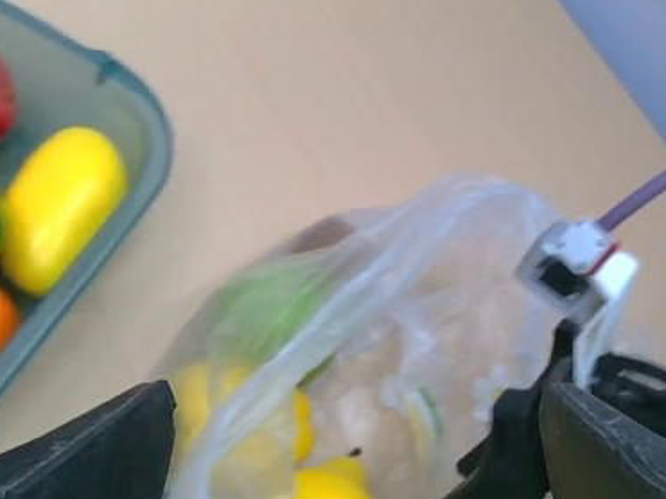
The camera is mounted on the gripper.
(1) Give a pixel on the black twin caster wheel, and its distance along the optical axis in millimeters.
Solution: I don't see any black twin caster wheel in this image.
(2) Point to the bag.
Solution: x=397, y=329
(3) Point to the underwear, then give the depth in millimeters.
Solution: I can't find the underwear in this picture.
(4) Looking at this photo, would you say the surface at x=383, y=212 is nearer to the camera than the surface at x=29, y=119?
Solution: no
